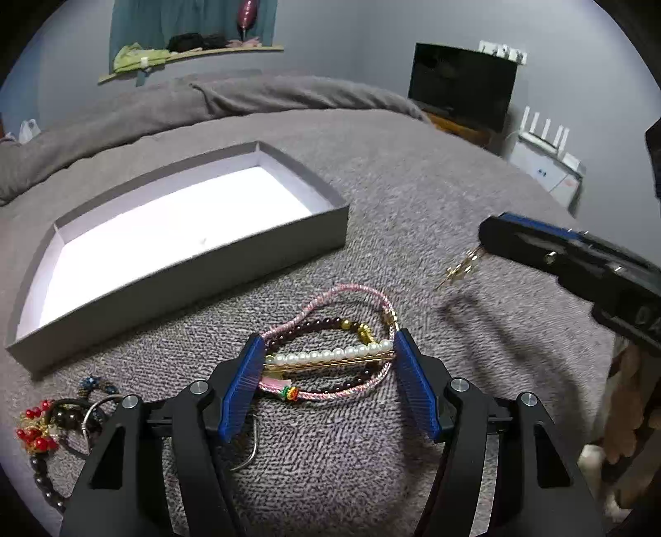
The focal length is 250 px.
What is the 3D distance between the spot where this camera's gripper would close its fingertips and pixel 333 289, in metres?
0.036

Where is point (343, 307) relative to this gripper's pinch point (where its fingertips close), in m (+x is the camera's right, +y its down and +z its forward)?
(0.008, -0.015, 0.021)

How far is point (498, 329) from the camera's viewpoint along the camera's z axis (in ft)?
0.494

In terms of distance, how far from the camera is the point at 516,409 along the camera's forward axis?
5.8 centimetres

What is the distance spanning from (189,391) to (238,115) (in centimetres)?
71.7

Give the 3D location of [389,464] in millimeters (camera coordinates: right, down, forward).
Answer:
(27, 86, 89)

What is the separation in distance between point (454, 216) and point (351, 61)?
2.566m

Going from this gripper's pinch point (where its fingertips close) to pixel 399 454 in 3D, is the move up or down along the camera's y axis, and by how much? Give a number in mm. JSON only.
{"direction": "down", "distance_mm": 48}

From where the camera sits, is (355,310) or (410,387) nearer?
(410,387)

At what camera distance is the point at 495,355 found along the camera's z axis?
5.42 inches

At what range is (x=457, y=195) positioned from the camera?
0.286m

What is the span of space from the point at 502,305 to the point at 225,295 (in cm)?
20.1

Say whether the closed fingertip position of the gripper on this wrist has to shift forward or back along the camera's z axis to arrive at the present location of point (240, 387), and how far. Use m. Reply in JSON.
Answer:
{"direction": "back", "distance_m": 0.050}

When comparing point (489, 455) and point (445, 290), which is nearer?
point (489, 455)

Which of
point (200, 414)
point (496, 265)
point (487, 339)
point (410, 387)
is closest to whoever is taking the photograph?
point (200, 414)

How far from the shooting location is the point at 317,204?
208 mm

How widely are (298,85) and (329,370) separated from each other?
794mm

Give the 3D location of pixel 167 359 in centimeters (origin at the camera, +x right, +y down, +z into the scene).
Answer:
(-9.0, 4.8, 11.5)

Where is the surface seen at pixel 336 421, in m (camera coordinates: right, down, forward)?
(0.003, 0.066, 0.101)

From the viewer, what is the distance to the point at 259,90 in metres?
0.569

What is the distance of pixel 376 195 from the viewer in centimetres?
25.9

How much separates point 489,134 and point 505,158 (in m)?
0.204

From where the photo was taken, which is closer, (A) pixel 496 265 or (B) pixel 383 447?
(B) pixel 383 447

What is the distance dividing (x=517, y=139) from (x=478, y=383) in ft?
4.359

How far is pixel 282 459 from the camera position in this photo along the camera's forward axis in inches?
3.38

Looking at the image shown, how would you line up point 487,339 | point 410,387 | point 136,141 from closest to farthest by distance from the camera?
point 410,387
point 487,339
point 136,141

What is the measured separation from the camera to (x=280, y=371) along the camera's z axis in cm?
11.3
